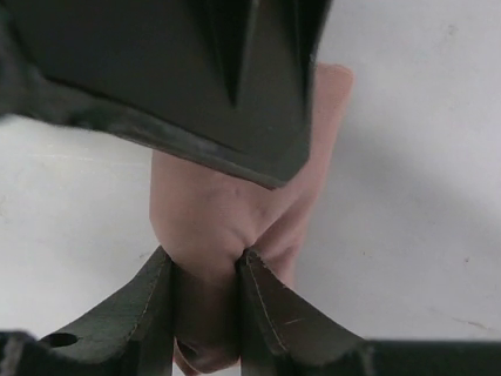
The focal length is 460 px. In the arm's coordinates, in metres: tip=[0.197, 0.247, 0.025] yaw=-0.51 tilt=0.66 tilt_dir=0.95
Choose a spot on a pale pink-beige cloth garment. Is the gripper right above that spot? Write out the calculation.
Pale pink-beige cloth garment: at (209, 214)
Going straight down, the gripper lands at: (206, 254)
Error right in the picture ≈ -0.002 m
Error up in the picture ≈ 0.020 m
Picture right, in the arm's axes = (cos(yaw), sin(yaw)) = (cos(-0.51), sin(-0.51)) = (0.873, -0.488)
Picture up, in the arm's axes = (-sin(yaw), cos(yaw)) = (0.488, 0.873)
Move = error right · picture right + error up · picture up = -0.002 · (0.873, -0.488) + 0.020 · (0.488, 0.873) = (0.008, 0.018) m
Goal = tip + move = (0.197, 0.247) + (0.008, 0.018) = (0.205, 0.265) m
Length of the move = √(0.008² + 0.018²) = 0.01970 m
Lined up (within 0.02 m)? 0.01970 < 0.02, so yes
